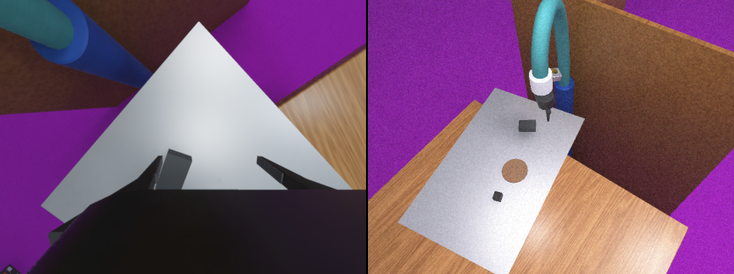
the spot at pixel (x=221, y=62) compared to the spot at pixel (x=6, y=204), nearer: spot at pixel (x=221, y=62)
range delta the spot at pixel (x=11, y=83) minus the spot at pixel (x=83, y=47) (centimeters): 9.9
the block seen at (x=174, y=170) distance to camera (centimeters): 26.4
camera-to-spot at pixel (x=345, y=91) distance (centimeters): 26.0
the spot at pixel (x=116, y=142) depth from viewpoint (centimeters): 28.1
depth reading for the spot at pixel (x=236, y=69) (centimeters): 25.3
